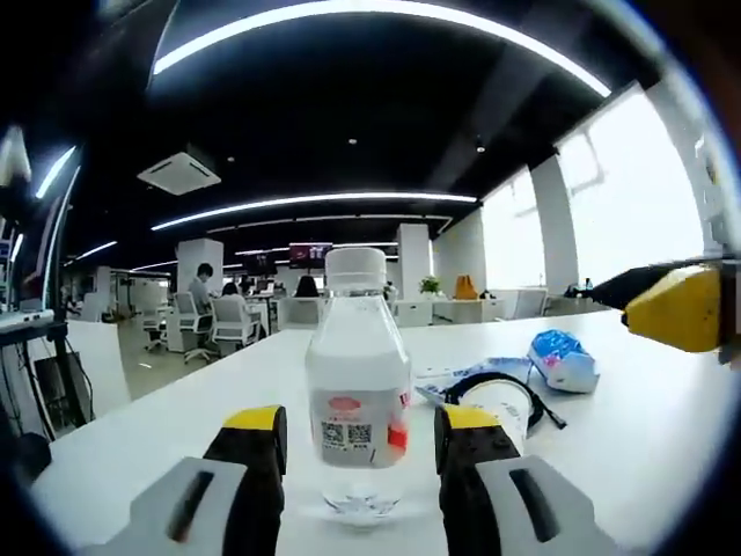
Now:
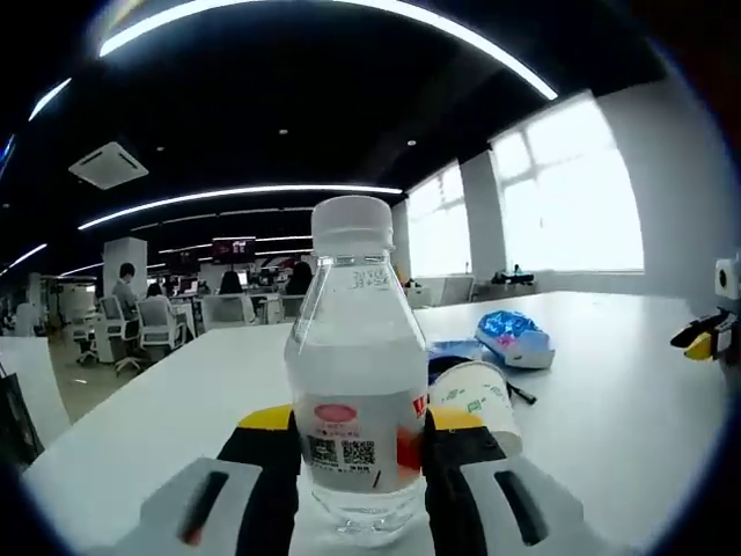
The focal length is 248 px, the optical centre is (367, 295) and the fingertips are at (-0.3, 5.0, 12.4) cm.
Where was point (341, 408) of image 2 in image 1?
[348, 400]
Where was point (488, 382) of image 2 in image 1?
[506, 401]
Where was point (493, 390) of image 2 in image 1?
[509, 410]
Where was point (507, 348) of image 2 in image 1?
[552, 369]
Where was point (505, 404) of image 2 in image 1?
[518, 425]
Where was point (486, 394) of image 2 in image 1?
[502, 412]
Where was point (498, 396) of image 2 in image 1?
[513, 416]
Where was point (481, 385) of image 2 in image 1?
[499, 402]
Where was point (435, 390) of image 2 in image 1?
[461, 403]
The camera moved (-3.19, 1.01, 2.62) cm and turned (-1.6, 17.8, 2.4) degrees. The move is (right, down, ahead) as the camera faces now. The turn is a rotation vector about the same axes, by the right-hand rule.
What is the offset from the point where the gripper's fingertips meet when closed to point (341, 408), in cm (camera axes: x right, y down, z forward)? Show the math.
Same point in image 1: (348, 400)
Lens distortion: small
Corrected for the turn = (348, 400) rotated by (1.6, -17.8, -2.4) degrees = (271, 402)
Shift in x = 271 - 341 = -70 px
Pixels from centre = 271 - 367 = -96 px
Depth = (focal length · move right - pixels from centre · move ahead) / shift = (248 · (-3.19) - (-96) · 2.62) / (-70) = (-791.12 - (-251.52)) / (-70) = -539.6 / (-70) = 7.7 cm
Right of the camera ≈ -0.9 cm
Down from the camera ≈ 3.8 cm
Offset = (right, down, depth) - fingertips = (-0.9, 3.8, 7.7) - (-0.3, 5.0, 12.4) = (-0.6, -1.2, -4.7) cm
Between the fingers? maybe
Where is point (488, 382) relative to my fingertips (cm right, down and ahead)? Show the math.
Same point in image 1: (506, 401)
Lens distortion: too large to triangulate
Depth by eye ≈ 16.8 cm
Right of the camera ≈ 9.4 cm
Down from the camera ≈ 6.8 cm
Offset = (right, down, depth) - fingertips = (9.4, 6.8, 16.8) - (-0.3, 5.0, 12.4) = (9.7, 1.8, 4.4) cm
Between the fingers? no
